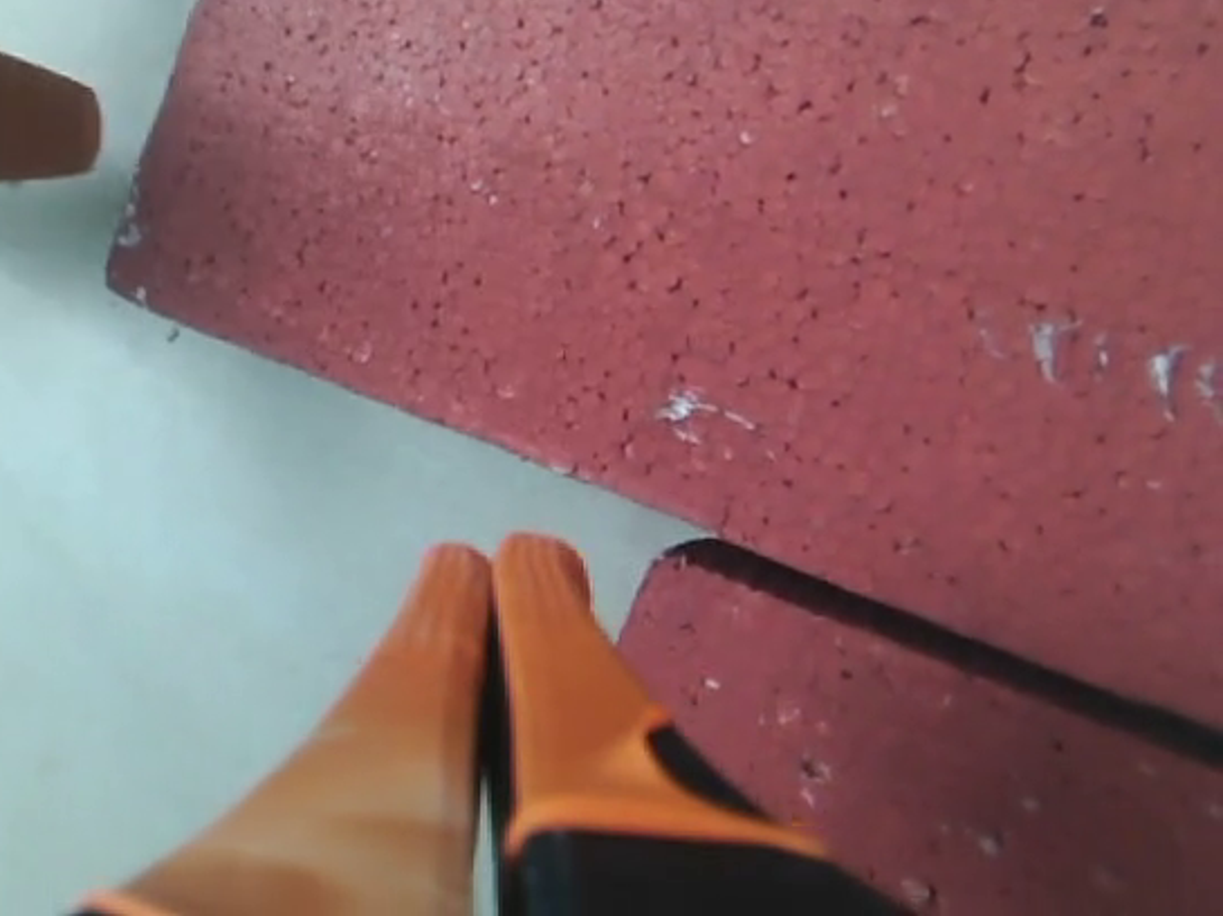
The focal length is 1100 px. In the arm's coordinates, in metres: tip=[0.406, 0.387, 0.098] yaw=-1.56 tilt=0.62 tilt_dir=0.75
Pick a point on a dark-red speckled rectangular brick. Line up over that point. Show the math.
Dark-red speckled rectangular brick: pixel (761, 185)
Going straight down, the gripper lands at: (660, 562)
Error right in the image: about 0.017 m
Error up in the image: about 0.061 m
Image right, in the arm's axes = (cos(yaw), sin(yaw)) = (cos(-1.56), sin(-1.56)) = (0.011, -1.000)
Image up, in the arm's axes = (-sin(yaw), cos(yaw)) = (1.000, 0.011)
Move = error right * image right + error up * image up = 0.017 * (0.011, -1.000) + 0.061 * (1.000, 0.011) = (0.061, -0.016) m
New position = tip + move = (0.406, 0.387) + (0.061, -0.016) = (0.467, 0.371) m
Length of the move = sqrt(0.061^2 + (-0.016)^2) = 0.063 m
Lined up before the move (within 0.02 m)? 0.063 >= 0.02, so no
